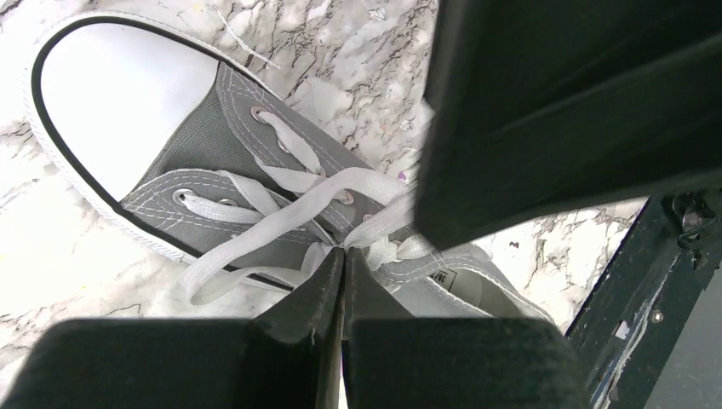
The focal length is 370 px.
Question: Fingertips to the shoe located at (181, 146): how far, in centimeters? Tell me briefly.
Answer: Roughly 8 centimetres.

